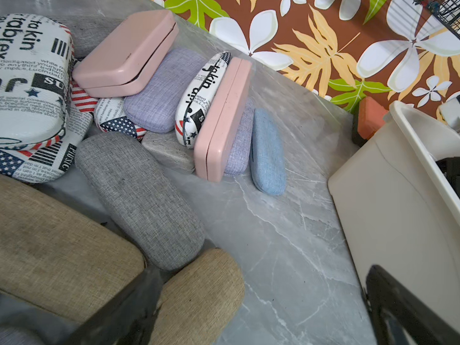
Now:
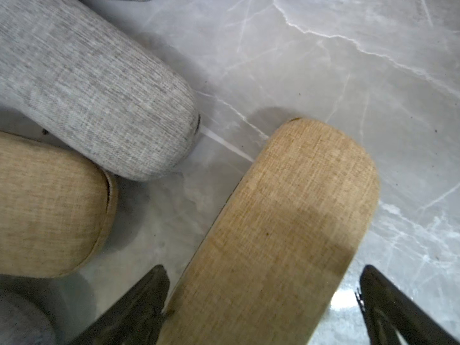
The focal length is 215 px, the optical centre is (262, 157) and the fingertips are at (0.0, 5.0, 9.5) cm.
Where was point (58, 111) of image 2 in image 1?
[144, 223]
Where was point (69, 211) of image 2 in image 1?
[128, 279]
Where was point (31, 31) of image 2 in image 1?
[143, 181]
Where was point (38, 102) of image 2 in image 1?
[135, 216]
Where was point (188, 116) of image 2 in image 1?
[201, 243]
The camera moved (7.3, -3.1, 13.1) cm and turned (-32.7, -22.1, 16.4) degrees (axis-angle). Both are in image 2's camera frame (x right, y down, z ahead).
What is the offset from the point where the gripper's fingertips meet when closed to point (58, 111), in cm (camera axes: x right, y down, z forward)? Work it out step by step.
In image 1: (144, 223)
Lens distortion: small
With the camera's turn undone = (144, 223) rotated by (32.7, 22.1, -16.4) degrees = (243, 112)
Shift in x = 243 - 58 = 185 px
Pixels from centre = 243 - 262 = -19 px
Depth = (focal length · move right - pixels from centre · move ahead) / shift = (215 · 7.3 - (-19) · 13.1) / 185 = (1569.5 - (-248.9)) / 185 = 1818.4 / 185 = 9.8 cm
Right of the camera = (x - centre x) · depth / focal length = (58 - 262) · 9.8 / 215 = -9.3 cm
Down from the camera = (y - centre y) · depth / focal length = (111 - 157) · 9.8 / 215 = -2.1 cm
From the fingertips = (right, down, depth) - fingertips = (-9.3, -2.1, 9.8) - (0.0, 5.0, 9.5) = (-9.3, -7.1, 0.3) cm
Between the fingers? no
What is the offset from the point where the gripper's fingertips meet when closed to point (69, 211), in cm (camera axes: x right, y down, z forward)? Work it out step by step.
In image 1: (128, 279)
Lens distortion: small
With the camera's turn undone = (128, 279) rotated by (32.7, 22.1, -16.4) degrees = (250, 154)
Shift in x = 250 - 69 = 181 px
Pixels from centre = 250 - 262 = -12 px
Depth = (focal length · move right - pixels from centre · move ahead) / shift = (215 · 7.3 - (-12) · 13.1) / 181 = (1569.5 - (-157.2)) / 181 = 1726.7 / 181 = 9.5 cm
Right of the camera = (x - centre x) · depth / focal length = (69 - 262) · 9.5 / 215 = -8.5 cm
Down from the camera = (y - centre y) · depth / focal length = (211 - 157) · 9.5 / 215 = 2.4 cm
From the fingertips = (right, down, depth) - fingertips = (-8.5, 2.4, 9.5) - (0.0, 5.0, 9.5) = (-8.5, -2.6, 0.0) cm
Between the fingers? no
